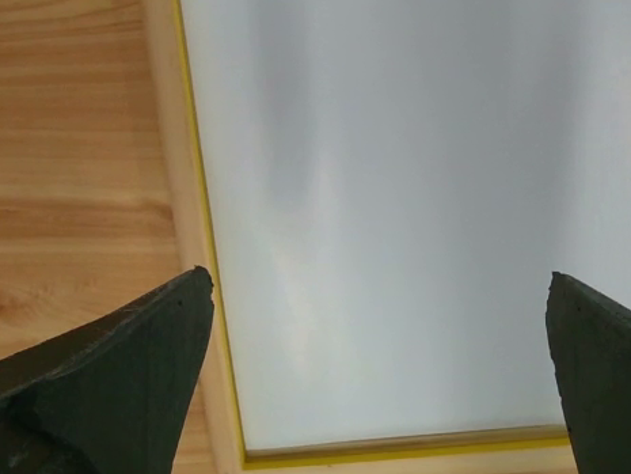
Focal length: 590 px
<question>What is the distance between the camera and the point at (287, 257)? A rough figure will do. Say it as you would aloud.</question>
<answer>Thirty-two centimetres</answer>
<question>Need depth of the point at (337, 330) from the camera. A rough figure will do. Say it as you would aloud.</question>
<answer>Thirty-two centimetres</answer>
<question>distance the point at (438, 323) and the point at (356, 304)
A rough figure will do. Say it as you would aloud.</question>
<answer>Five centimetres</answer>
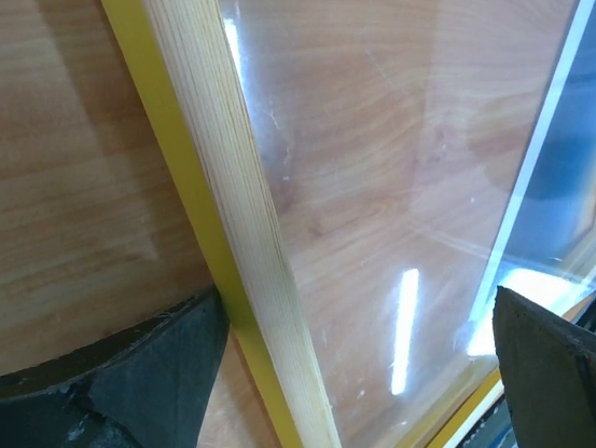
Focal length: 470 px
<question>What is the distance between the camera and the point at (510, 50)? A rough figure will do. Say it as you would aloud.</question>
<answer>Twenty-two centimetres</answer>
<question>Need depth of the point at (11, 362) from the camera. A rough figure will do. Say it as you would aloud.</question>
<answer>Twelve centimetres</answer>
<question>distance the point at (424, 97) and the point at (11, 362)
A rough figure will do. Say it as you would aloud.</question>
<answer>Sixteen centimetres</answer>
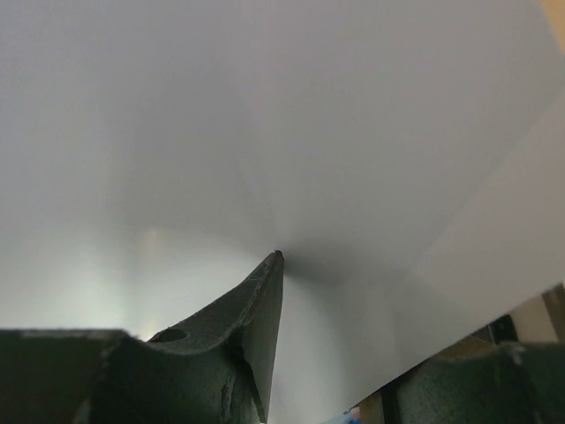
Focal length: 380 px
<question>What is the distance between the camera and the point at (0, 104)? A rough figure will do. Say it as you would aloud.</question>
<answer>Fourteen centimetres</answer>
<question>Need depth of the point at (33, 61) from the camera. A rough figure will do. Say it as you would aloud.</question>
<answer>Thirteen centimetres</answer>
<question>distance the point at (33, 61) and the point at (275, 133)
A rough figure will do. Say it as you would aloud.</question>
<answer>Eight centimetres</answer>
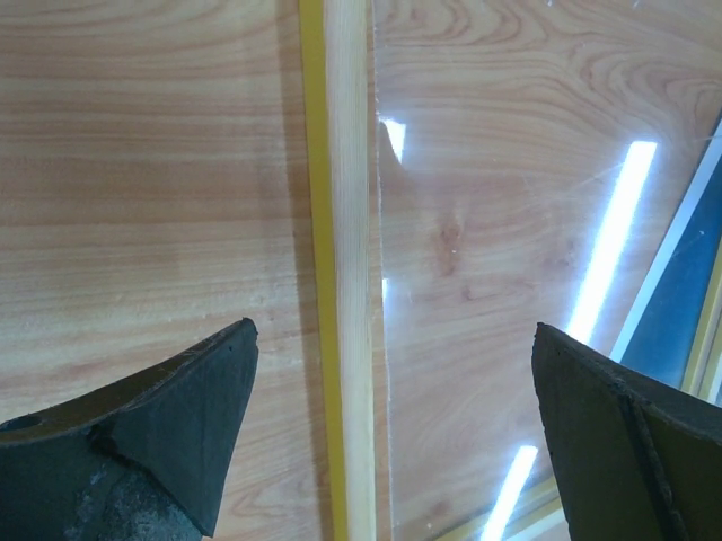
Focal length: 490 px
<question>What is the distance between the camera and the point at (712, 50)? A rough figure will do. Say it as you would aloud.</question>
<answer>Twenty-eight centimetres</answer>
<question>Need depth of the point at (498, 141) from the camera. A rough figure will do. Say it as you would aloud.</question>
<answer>Twenty-two centimetres</answer>
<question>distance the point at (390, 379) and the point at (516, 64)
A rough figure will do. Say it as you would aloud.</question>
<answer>Sixteen centimetres</answer>
